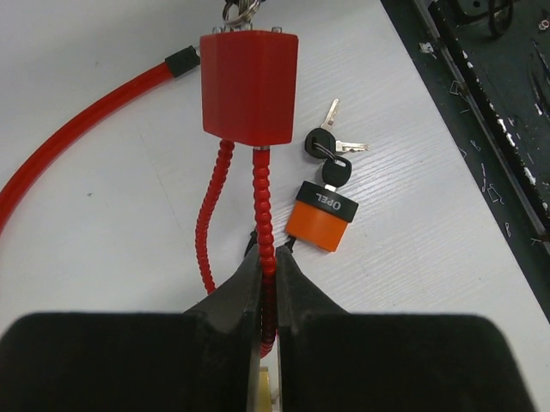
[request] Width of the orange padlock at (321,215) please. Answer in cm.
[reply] 4.1 centimeters
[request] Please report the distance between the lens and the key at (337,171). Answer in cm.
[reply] 25.8 centimeters
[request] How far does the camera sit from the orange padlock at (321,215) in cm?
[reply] 24.8 centimeters
